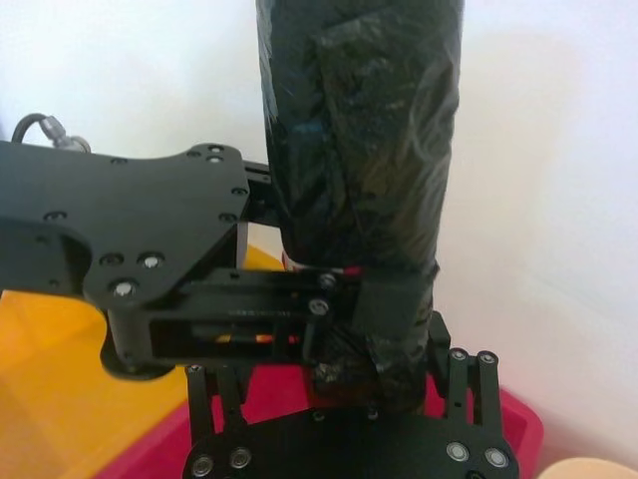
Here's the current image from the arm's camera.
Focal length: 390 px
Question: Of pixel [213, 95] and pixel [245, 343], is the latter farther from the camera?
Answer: No

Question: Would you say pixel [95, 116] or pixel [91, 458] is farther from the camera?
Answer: pixel [95, 116]

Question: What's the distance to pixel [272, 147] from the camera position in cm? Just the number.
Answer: 9.5

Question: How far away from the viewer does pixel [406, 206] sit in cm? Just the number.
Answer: 9.7

